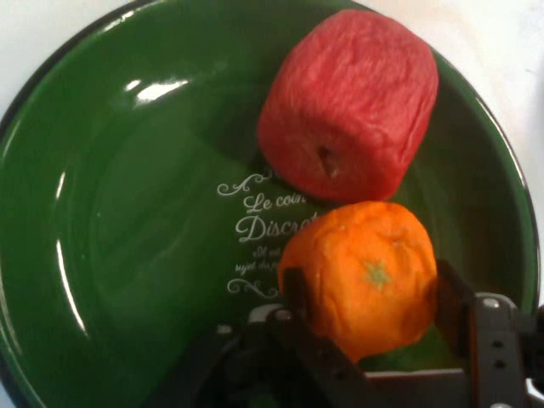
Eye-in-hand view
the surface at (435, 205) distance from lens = 25 cm
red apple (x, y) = (348, 102)
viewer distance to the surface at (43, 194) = 21 cm
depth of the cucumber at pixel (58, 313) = not visible
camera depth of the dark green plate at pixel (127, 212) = 22 cm
